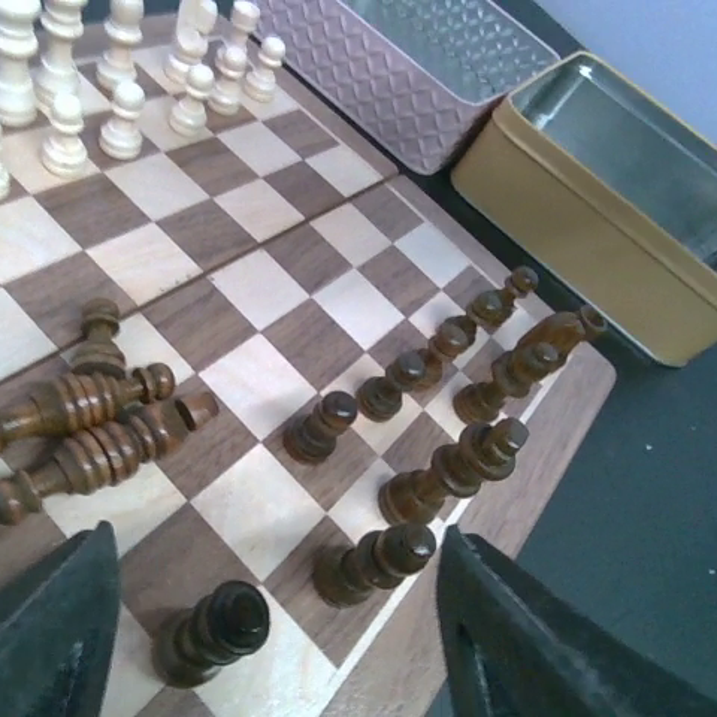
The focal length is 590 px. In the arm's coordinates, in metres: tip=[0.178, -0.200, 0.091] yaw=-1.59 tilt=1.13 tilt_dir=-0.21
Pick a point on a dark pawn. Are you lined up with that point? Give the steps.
Dark pawn: at (209, 635)
Where the gripper would land if it went straight down: (247, 592)
Error right in the image ≈ -0.004 m
Error up in the image ≈ -0.006 m
Image right, in the arm's axes = (cos(yaw), sin(yaw)) = (cos(-1.59), sin(-1.59)) = (-0.019, -1.000)
Image up, in the arm's axes = (-sin(yaw), cos(yaw)) = (1.000, -0.019)
Move = error right × image right + error up × image up = -0.004 × (-0.019, -1.000) + (-0.006) × (1.000, -0.019) = (-0.006, 0.004) m
Goal = tip + move = (0.178, -0.200) + (-0.006, 0.004) = (0.172, -0.196) m
Distance to move = √((-0.006)² + 0.004²) = 0.007 m
Lined up (within 0.02 m)? 0.007 < 0.02, so yes
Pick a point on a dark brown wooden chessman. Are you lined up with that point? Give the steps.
Dark brown wooden chessman: at (481, 456)
Where the gripper would land if it went straight down: (247, 592)
Error right in the image ≈ 0.063 m
Error up in the image ≈ 0.041 m
Image right, in the arm's axes = (cos(yaw), sin(yaw)) = (cos(-1.59), sin(-1.59)) = (-0.019, -1.000)
Image up, in the arm's axes = (-sin(yaw), cos(yaw)) = (1.000, -0.019)
Move = error right × image right + error up × image up = 0.063 × (-0.019, -1.000) + 0.041 × (1.000, -0.019) = (0.040, -0.064) m
Goal = tip + move = (0.178, -0.200) + (0.040, -0.064) = (0.218, -0.264) m
Distance to move = √(0.040² + (-0.064)²) = 0.075 m
Lined up (within 0.02 m)? 0.075 ≥ 0.02, so no
